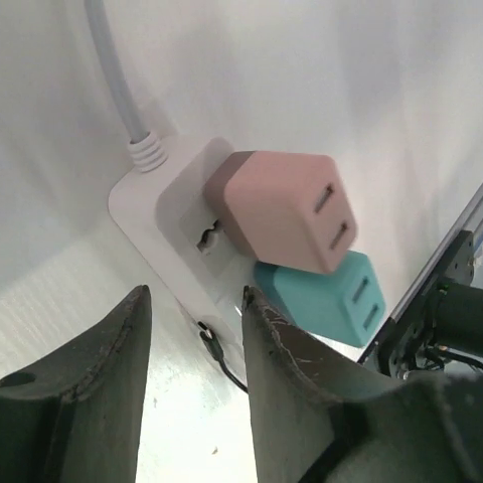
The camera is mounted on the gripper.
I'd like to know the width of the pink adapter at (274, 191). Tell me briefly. Roughly 54 mm.
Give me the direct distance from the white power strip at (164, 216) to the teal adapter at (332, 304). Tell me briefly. The distance is about 73 mm.
